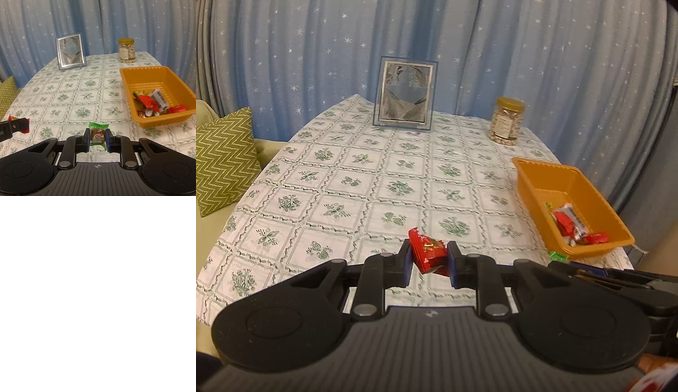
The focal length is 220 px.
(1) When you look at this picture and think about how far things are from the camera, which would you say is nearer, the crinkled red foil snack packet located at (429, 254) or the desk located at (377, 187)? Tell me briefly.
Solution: The crinkled red foil snack packet is nearer the lens.
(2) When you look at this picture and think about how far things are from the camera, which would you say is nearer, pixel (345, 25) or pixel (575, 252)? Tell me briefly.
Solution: Pixel (575, 252) is nearer the lens.
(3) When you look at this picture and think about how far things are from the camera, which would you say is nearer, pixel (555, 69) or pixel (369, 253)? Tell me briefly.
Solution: Pixel (369, 253) is nearer the lens.
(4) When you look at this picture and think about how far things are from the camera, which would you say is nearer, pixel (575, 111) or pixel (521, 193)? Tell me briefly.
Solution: Pixel (521, 193) is nearer the lens.
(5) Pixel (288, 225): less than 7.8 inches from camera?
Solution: no
